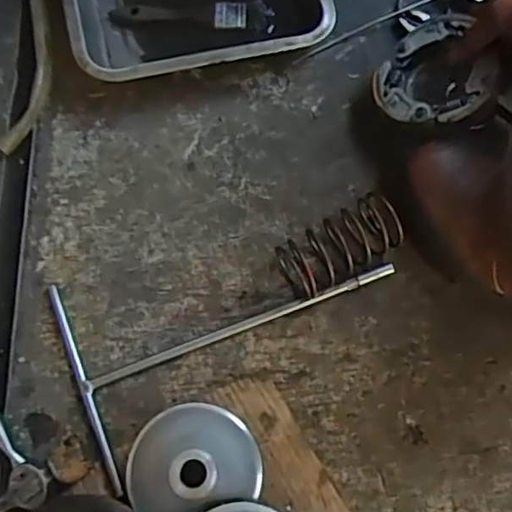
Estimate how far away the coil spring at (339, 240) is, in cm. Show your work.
Opposite edges: (285, 282), (398, 217)
Physical size parallel to the image plane ~ 12.3 cm
Apparent size = sqrt((398 - 285)**2 + (282 - 217)**2) = 130 px
Focal length ~ 590 px
Depth = focal length * physical size / apparent size = 590 * 12.3 / 130 = 55.8 cm
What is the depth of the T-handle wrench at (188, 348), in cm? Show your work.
Opposite edges: (47, 295), (394, 274)
Physical size parallel to the image plane ~ 32.3 cm
Apparent size = sqrt((394 - 47)**2 + (295 - 274)**2) = 348 px
Depth = focal length * physical size / apparent size = 590 * 32.3 / 348 = 54.8 cm
